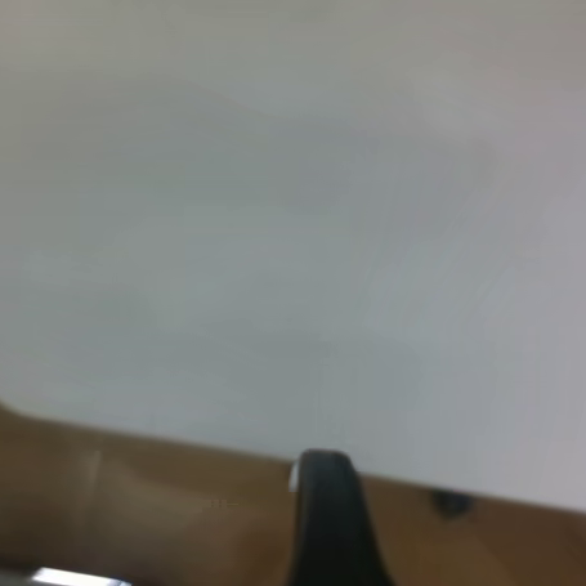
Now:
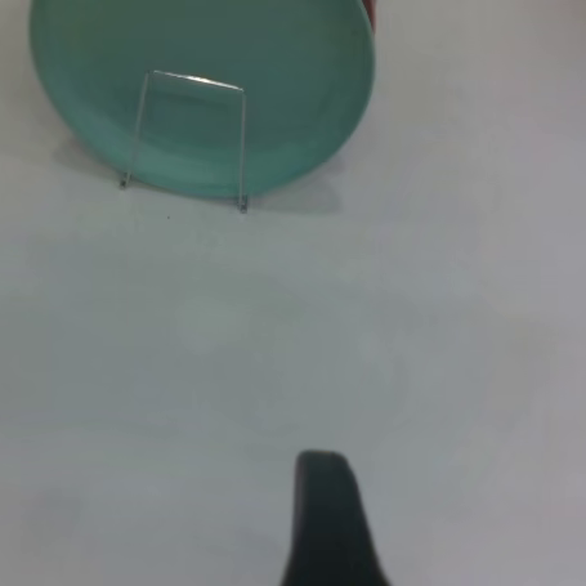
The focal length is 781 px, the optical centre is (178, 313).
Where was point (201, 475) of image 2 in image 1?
[262, 275]
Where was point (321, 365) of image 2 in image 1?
[396, 149]
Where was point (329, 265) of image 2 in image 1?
[411, 27]
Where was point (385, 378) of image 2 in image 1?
[468, 161]
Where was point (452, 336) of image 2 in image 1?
[549, 109]
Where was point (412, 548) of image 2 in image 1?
[482, 343]
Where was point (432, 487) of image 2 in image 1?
[509, 280]
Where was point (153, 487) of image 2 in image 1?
[213, 288]
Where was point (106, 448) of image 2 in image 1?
[163, 249]
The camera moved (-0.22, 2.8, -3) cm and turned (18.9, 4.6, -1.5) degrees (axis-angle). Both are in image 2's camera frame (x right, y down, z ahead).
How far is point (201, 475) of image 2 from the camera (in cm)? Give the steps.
In image 1: (262, 275)
Lens distortion: small
Without the rotation = (262, 275) rotated by (-18.9, -4.6, 1.5) degrees = (198, 540)
Shift in y = 540 − 475 = 65 px
Pixels from centre = 540 − 313 = 227 px
Depth = (focal length × move down − pixels from centre × move ahead) / shift = (781 × 2.8 − 227 × (-3)) / 65 = (2186.8 − (-681)) / 65 = 2867.8 / 65 = 44.1 cm
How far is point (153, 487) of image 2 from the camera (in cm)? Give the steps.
In image 1: (213, 288)
Lens distortion: small
Without the rotation = (213, 288) rotated by (-18.9, -4.6, 1.5) degrees = (147, 553)
Shift in y = 553 − 487 = 66 px
Pixels from centre = 553 − 313 = 240 px
Depth = (focal length × move down − pixels from centre × move ahead) / shift = (781 × 2.8 − 240 × (-3)) / 66 = (2186.8 − (-720)) / 66 = 2906.8 / 66 = 44.0 cm
